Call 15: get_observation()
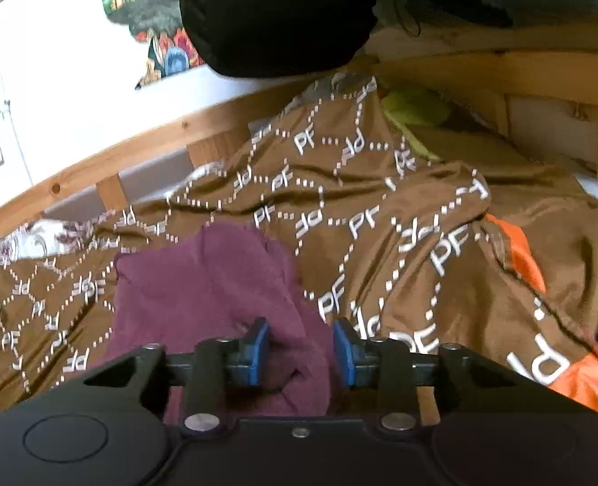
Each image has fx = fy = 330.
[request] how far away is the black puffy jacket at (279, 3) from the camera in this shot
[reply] 28.8 cm
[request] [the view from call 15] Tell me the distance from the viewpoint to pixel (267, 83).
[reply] 61.5 cm
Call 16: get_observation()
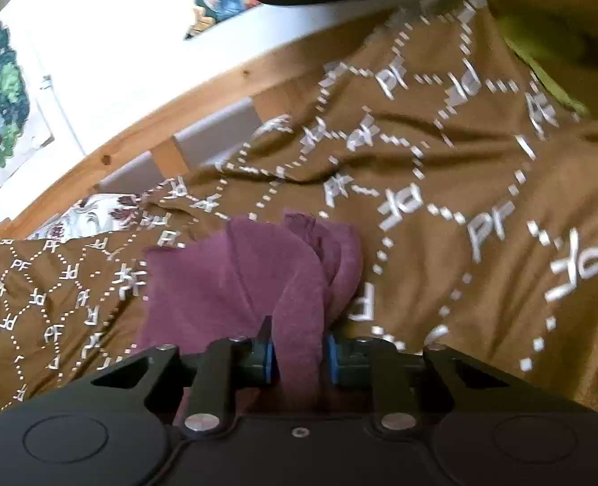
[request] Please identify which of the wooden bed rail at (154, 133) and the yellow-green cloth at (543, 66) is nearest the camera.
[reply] The yellow-green cloth
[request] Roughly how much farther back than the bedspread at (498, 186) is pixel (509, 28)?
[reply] 5.2 cm
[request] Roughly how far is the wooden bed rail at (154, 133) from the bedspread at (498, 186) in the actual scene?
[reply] 50.3 cm
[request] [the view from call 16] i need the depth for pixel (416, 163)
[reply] 20.7 cm
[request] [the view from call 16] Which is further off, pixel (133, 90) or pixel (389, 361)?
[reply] Pixel (133, 90)
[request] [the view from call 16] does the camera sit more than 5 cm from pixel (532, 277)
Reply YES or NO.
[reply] YES
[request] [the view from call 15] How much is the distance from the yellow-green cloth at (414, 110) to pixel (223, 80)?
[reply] 39.6 cm
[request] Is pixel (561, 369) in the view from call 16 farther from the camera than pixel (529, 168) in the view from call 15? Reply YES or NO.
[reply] NO
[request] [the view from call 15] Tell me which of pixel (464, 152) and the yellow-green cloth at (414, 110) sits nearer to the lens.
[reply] Pixel (464, 152)
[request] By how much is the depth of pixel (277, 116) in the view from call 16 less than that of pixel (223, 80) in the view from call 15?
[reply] 12.1 cm
